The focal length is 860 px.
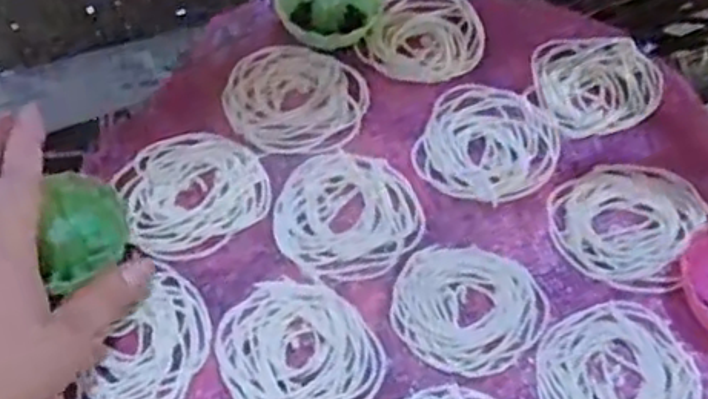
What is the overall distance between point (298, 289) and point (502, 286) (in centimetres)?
9.7

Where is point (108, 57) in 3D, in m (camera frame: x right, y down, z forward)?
(-0.245, -0.141, 0.854)

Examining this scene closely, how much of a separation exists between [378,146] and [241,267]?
0.10 meters

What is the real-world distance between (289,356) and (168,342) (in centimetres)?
5.5

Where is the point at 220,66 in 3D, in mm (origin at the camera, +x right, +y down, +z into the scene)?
(-75, -74, 479)

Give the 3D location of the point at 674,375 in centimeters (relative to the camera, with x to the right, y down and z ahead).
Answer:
(14.0, 7.7, 37.3)

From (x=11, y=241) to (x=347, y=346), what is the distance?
151mm

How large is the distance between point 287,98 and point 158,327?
150mm

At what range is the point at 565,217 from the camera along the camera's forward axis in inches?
16.83

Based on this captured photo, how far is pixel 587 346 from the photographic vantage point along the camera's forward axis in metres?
0.39

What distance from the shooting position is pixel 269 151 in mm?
455

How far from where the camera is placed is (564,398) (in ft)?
1.23

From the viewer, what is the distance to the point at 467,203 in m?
0.44

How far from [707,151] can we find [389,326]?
0.19 meters

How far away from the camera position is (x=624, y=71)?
476mm

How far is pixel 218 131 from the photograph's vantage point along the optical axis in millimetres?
465

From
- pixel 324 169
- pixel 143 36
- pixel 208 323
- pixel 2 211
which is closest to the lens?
pixel 2 211

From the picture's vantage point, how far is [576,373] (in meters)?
0.38

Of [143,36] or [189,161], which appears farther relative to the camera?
[143,36]

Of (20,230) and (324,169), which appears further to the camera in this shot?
(324,169)

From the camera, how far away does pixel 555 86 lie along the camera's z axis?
47.3 centimetres

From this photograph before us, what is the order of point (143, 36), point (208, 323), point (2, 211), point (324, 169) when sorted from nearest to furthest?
point (2, 211) < point (208, 323) < point (324, 169) < point (143, 36)
